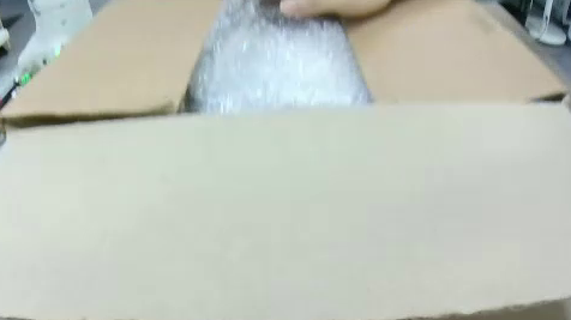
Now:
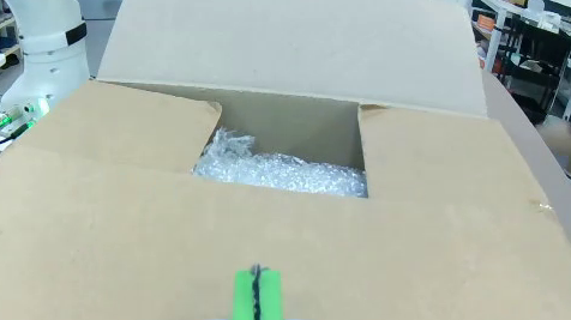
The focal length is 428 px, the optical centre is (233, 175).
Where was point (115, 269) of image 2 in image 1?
[185, 71]
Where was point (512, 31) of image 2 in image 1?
out of view
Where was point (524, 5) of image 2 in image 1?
out of view
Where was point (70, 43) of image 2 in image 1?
out of view
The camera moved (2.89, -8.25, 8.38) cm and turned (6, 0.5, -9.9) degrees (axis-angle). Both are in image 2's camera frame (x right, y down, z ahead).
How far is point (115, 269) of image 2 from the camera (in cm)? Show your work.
In image 1: (185, 71)
Lens distortion: small
Corrected for the turn = (185, 71) rotated by (-6, -0.5, 9.9) degrees = (197, 110)
Shift in y = 110 - 269 = -159 px
Pixels from centre = 110 - 175 = -65 px
Depth = (focal length * move down - pixels from centre * move ahead) / shift = (428 * (-8.25) - (-65) * 8.38) / (-159) = (-3531 - (-544.7)) / (-159) = -2986.3 / (-159) = 18.8 cm
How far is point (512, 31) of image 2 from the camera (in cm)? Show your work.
In image 1: out of view, so can't triangulate
Depth: about 222.5 cm
